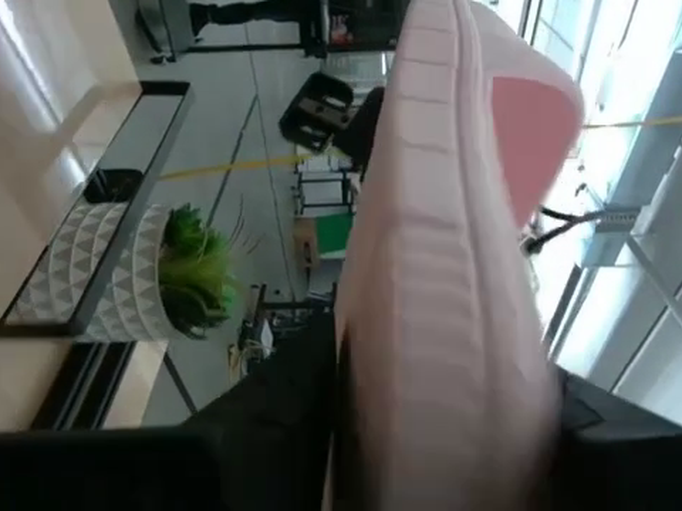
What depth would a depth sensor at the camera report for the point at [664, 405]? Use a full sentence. The distance from the camera to the point at [664, 405] is 286.5 centimeters.
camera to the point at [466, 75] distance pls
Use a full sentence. Along the camera's viewing axis, the point at [466, 75] is 9.8 centimeters out.
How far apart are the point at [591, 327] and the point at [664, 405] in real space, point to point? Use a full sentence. The point at [591, 327] and the point at [664, 405] are 83.3 centimeters apart.
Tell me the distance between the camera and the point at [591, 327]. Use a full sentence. The depth of the point at [591, 327] is 359.2 centimeters.
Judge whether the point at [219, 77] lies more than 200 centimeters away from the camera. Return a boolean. true
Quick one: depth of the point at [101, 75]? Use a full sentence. Measured from the camera, the point at [101, 75] is 27.3 centimeters away.
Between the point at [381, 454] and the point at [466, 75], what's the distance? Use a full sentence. The straight-line distance between the point at [381, 454] and the point at [466, 75] is 7.8 centimeters.
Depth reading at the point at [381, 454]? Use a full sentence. From the viewpoint of this photo, the point at [381, 454] is 6.3 centimeters away.
